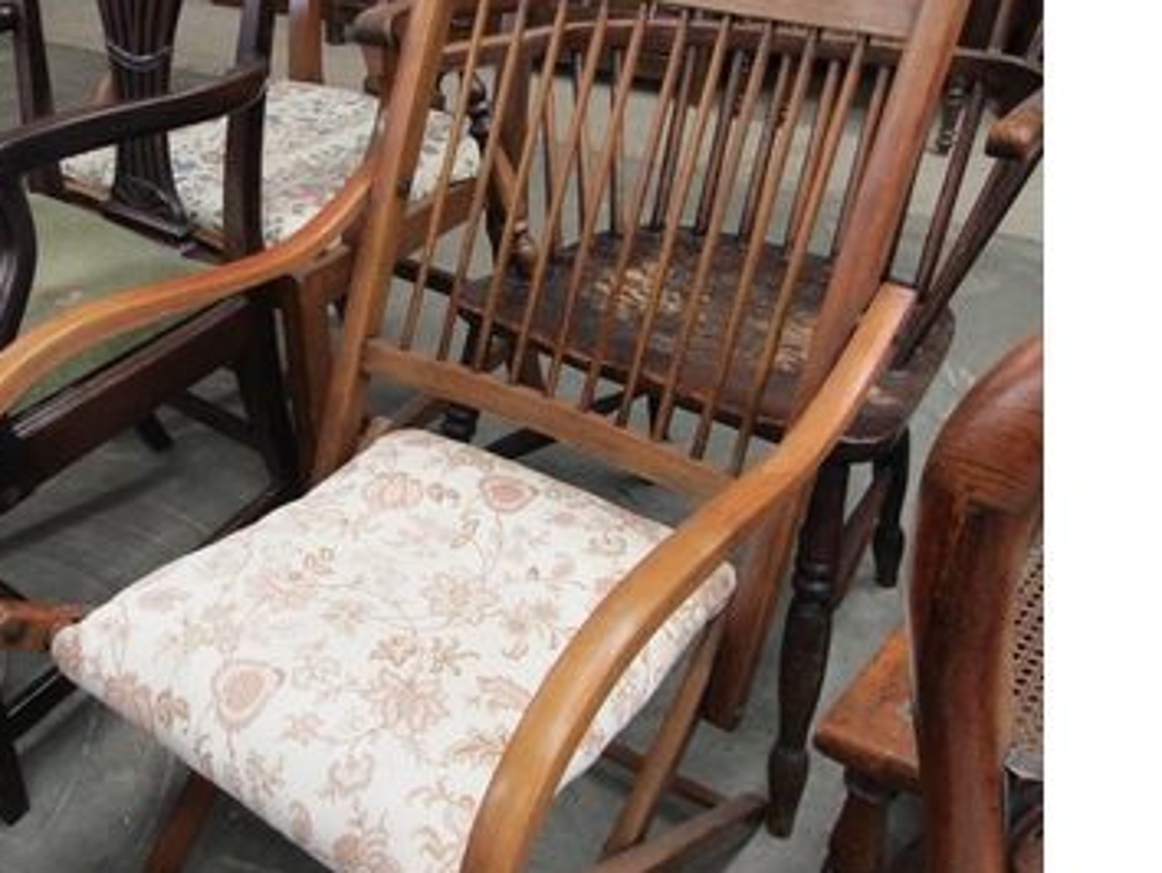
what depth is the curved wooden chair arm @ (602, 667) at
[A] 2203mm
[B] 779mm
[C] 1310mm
[B] 779mm

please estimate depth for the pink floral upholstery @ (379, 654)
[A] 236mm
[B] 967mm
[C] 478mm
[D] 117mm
[B] 967mm

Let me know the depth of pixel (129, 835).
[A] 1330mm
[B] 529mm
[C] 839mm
[A] 1330mm

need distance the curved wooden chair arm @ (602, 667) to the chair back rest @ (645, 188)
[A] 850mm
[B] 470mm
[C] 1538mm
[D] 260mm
[B] 470mm

